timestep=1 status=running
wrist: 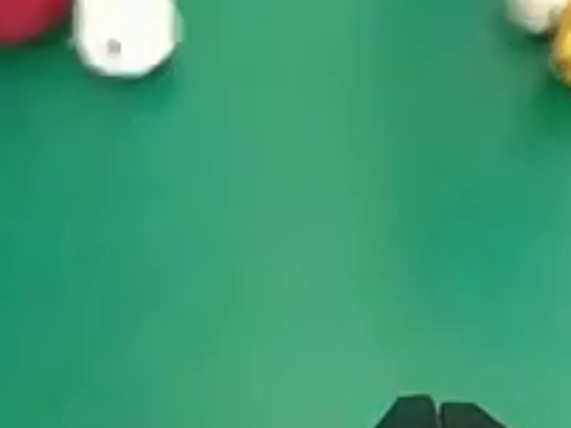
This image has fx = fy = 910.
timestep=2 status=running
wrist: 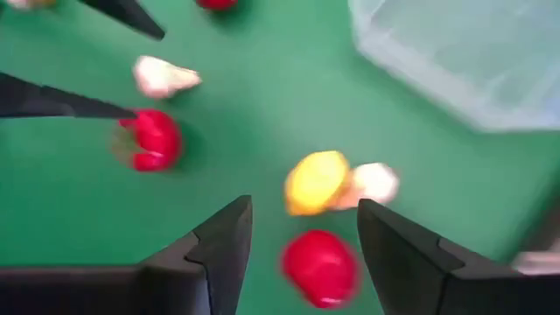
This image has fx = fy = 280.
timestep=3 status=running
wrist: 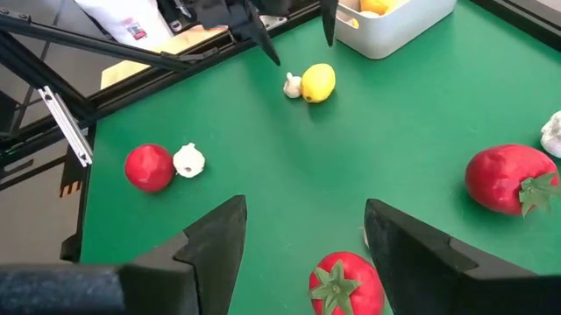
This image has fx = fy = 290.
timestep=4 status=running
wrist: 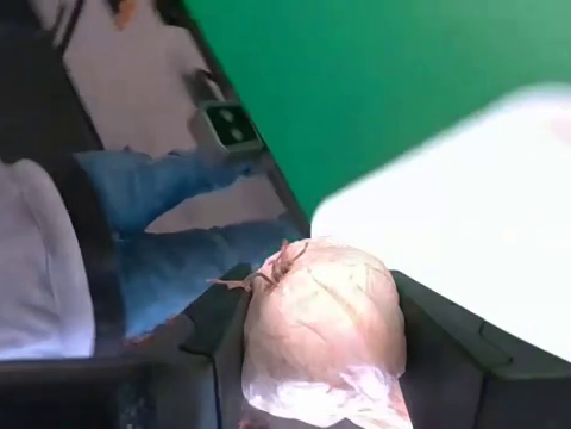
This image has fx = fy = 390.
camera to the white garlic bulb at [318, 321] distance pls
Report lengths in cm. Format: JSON {"result_cm": 8.5}
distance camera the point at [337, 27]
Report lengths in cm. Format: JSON {"result_cm": 26.6}
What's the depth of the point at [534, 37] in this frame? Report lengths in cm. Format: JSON {"result_cm": 20.0}
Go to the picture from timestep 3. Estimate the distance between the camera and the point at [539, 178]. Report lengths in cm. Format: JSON {"result_cm": 24.3}
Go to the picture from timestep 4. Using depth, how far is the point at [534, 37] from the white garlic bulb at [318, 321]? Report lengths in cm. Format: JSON {"result_cm": 20.5}
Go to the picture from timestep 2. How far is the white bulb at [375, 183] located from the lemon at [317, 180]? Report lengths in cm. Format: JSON {"result_cm": 5.2}
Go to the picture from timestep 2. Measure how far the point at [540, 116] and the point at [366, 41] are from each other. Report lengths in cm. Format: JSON {"result_cm": 17.2}
